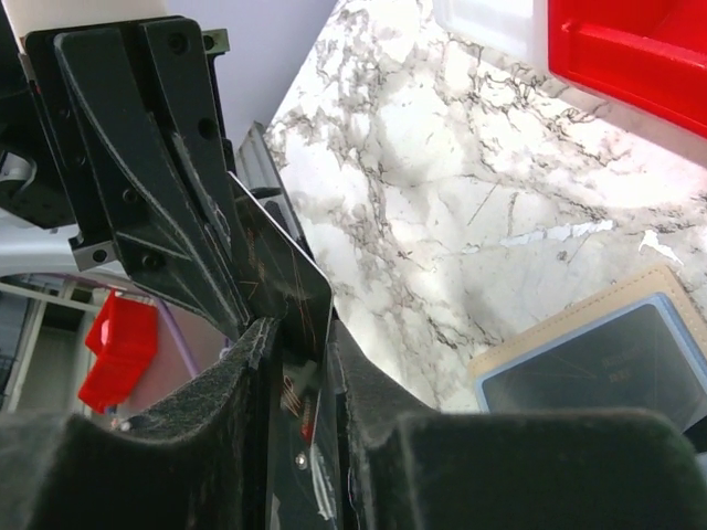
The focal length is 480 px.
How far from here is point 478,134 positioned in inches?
12.17

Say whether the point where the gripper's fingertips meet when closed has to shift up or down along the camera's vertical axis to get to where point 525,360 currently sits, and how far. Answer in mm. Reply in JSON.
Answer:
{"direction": "down", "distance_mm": 25}

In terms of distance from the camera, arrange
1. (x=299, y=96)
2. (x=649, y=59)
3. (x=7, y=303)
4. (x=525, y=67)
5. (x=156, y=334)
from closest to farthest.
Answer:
1. (x=649, y=59)
2. (x=525, y=67)
3. (x=299, y=96)
4. (x=156, y=334)
5. (x=7, y=303)

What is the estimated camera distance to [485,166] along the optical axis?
296 mm

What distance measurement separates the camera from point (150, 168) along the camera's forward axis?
0.545 feet

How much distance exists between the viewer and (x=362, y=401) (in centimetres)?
8.2

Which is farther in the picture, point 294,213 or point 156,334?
point 156,334

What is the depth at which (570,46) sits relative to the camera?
21.6 centimetres

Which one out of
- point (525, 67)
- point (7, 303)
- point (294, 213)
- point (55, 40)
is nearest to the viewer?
point (55, 40)

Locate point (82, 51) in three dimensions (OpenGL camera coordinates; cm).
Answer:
(-9.3, 7.3, -15.7)

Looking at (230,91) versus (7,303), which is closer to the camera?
(230,91)

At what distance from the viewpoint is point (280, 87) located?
64.8 cm

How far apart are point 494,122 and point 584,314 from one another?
0.139 m

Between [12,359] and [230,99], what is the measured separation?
243.2cm

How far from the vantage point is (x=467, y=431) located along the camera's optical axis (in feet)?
0.109

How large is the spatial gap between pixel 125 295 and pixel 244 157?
0.335 m

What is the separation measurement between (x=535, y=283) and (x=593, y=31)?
114 millimetres

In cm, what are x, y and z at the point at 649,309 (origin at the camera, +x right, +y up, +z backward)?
(11.5, -1.7, -19.4)

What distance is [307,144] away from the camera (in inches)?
20.19

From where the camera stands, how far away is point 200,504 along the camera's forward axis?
0.054m

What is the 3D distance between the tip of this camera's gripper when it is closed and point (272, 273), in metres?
0.027

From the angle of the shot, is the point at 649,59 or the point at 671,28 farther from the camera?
the point at 671,28

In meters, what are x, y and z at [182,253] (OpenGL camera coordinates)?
(-0.064, 0.004, -0.175)

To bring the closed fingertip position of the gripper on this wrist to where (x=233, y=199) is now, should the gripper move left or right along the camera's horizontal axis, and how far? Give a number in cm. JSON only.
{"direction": "left", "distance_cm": 2.9}

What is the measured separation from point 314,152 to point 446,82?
17.9 cm

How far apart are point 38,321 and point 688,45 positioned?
9.495 ft

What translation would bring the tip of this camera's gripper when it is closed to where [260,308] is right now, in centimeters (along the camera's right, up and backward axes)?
(-1.6, 0.5, -1.3)
